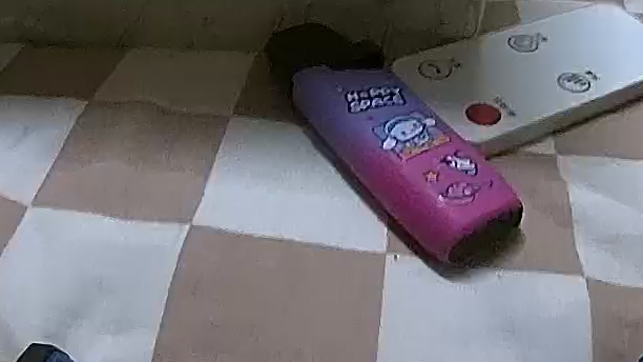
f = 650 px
> The white remote seen at column 543, row 84 stays where it is. Does the purple vape seen at column 407, row 159 need to be moved left or right to reach it? Format: JSON
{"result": "right"}
> Hey, quick question: would the purple vape seen at column 407, row 159 be narrow enough for the gripper if the fingers open to 10 mm? Format: JSON
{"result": false}
> Judging by the image, which way, down or up, should the purple vape seen at column 407, row 159 go to reach the white remote seen at column 543, row 84? Format: JSON
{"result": "up"}
